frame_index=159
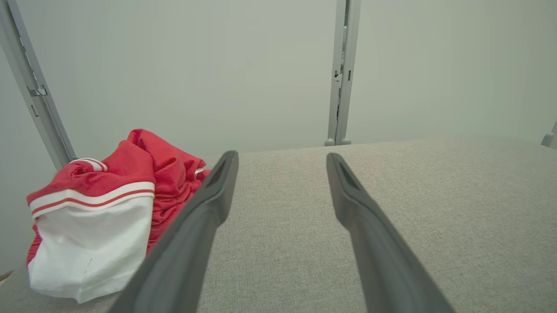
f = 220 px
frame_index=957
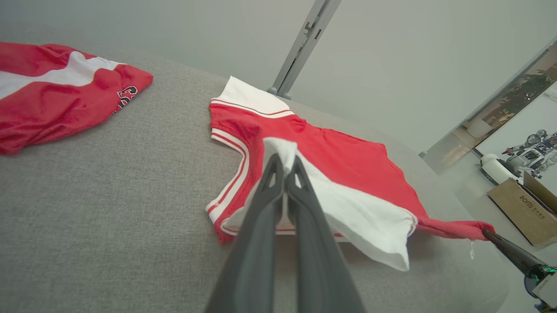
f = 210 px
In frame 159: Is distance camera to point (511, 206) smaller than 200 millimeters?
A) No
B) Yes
A
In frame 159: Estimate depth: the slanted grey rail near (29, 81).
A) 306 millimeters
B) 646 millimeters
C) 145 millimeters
B
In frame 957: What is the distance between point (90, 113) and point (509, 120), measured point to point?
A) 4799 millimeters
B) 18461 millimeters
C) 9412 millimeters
A
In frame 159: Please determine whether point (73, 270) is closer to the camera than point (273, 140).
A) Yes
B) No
A
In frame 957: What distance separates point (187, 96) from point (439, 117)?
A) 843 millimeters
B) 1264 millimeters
B
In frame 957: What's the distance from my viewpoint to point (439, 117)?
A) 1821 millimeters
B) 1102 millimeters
B
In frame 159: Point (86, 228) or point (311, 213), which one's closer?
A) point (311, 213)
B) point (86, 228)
B
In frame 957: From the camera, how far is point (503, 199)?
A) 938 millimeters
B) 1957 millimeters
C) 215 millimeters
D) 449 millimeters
B
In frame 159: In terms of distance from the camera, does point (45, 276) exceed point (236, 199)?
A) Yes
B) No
B
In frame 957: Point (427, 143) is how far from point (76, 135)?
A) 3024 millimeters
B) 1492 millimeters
B
